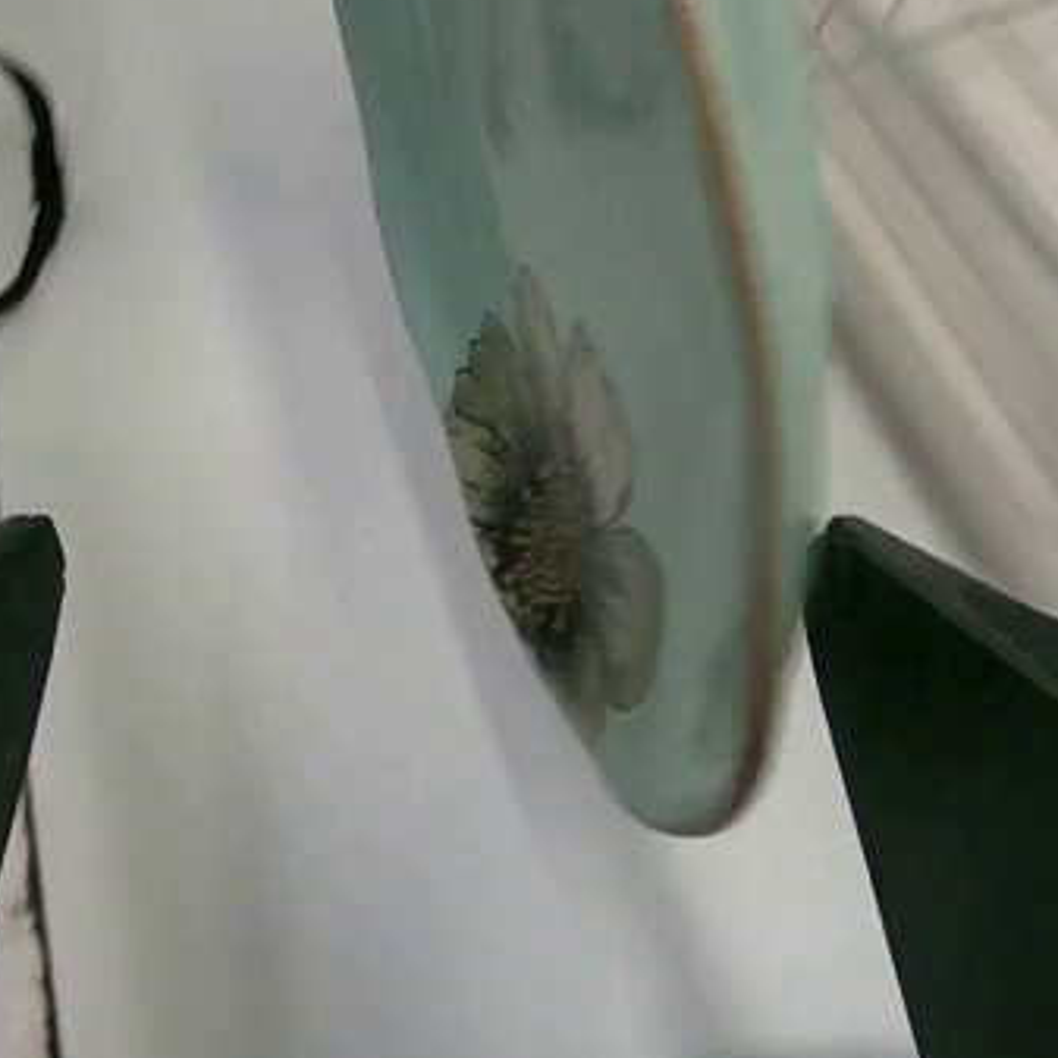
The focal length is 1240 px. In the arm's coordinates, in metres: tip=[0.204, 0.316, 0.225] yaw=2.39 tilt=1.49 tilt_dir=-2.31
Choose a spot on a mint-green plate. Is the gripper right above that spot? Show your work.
Mint-green plate: pixel (538, 29)
Where the gripper would land: (586, 950)
Offset right in the image ≈ 0.018 m (measured parallel to the ground, though from here the point appears left of the landing spot)
Offset up in the image ≈ 0.073 m
Image right, in the arm's axes = (cos(yaw), sin(yaw)) = (cos(2.39), sin(2.39)) = (-0.731, 0.683)
Image up, in the arm's axes = (-sin(yaw), cos(yaw)) = (-0.683, -0.731)
Move = offset right × image right + offset up × image up = 0.018 × (-0.731, 0.683) + 0.073 × (-0.683, -0.731) = (-0.063, -0.041) m
Goal = tip + move = (0.204, 0.316) + (-0.063, -0.041) = (0.141, 0.275) m
Distance to move = √((-0.063)² + (-0.041)²) = 0.075 m
Lined up (within 0.02 m)? 0.075 ≥ 0.02, so no
